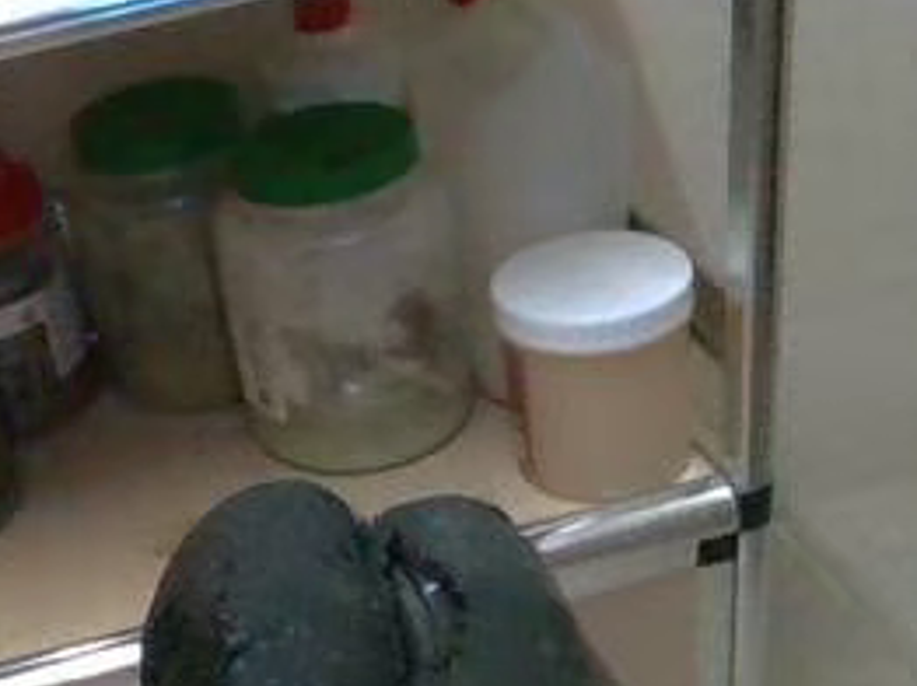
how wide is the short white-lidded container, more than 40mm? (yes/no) yes
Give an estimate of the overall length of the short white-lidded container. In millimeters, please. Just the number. 149
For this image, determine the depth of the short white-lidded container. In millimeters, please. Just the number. 742
